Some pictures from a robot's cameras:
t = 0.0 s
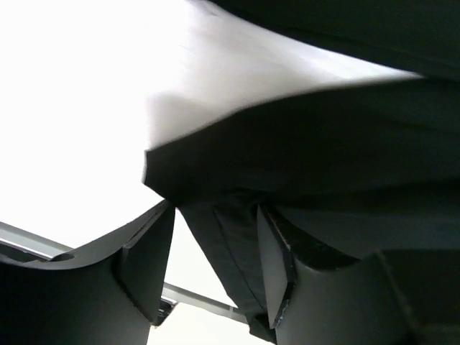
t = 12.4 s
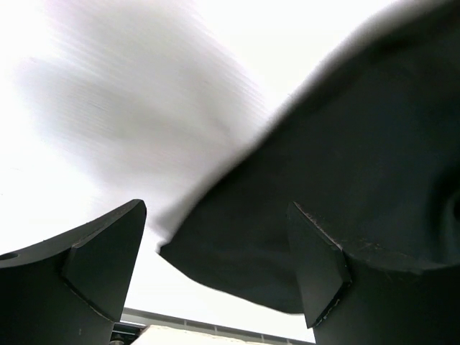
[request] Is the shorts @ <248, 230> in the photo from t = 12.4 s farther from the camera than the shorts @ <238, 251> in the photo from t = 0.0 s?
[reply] Yes
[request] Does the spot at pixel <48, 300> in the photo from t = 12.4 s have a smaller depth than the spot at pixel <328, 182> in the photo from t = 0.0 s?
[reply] Yes
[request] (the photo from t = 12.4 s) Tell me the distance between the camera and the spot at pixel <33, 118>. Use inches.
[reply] Around 6.8 inches
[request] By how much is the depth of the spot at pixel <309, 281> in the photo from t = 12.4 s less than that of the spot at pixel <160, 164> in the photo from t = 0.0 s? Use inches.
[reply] 1.4 inches
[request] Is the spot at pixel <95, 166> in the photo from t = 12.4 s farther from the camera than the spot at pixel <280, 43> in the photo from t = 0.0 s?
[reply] Yes
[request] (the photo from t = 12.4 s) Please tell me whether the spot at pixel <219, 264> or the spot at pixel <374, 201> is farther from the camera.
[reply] The spot at pixel <219, 264>
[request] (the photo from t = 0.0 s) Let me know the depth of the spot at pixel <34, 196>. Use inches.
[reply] Around 8.0 inches
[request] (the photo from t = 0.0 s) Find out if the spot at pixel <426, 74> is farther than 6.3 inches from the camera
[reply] No
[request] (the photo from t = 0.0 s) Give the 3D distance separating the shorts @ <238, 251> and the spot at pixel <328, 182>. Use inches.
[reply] Around 3.2 inches
